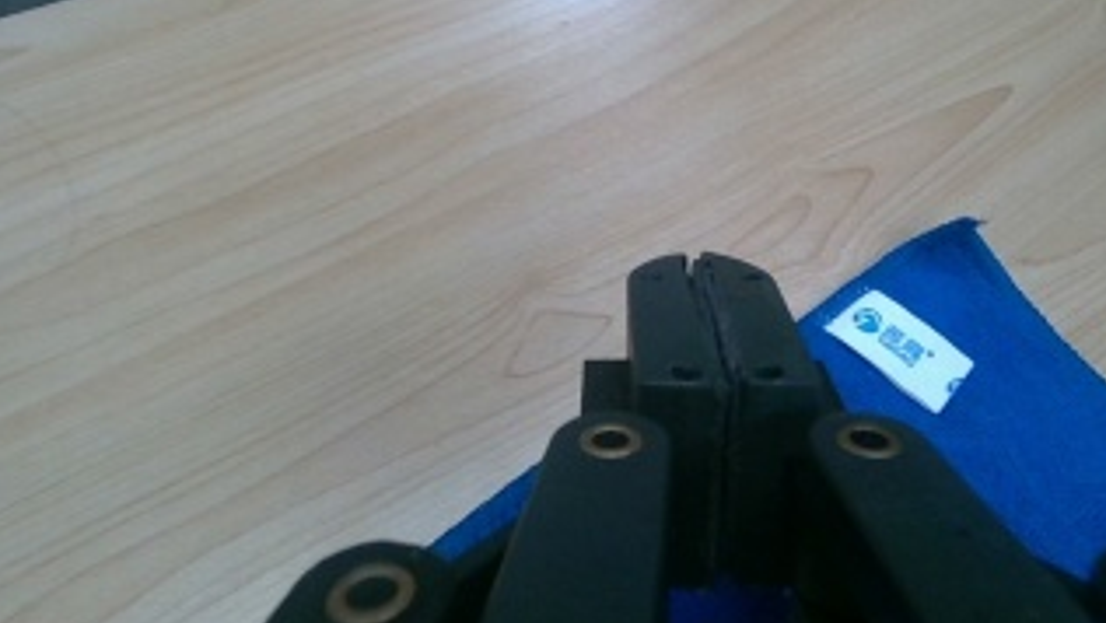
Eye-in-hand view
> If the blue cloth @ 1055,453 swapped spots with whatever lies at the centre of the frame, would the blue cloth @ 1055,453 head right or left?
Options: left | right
left
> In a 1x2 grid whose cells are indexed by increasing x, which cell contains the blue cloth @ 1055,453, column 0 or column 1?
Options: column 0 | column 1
column 1
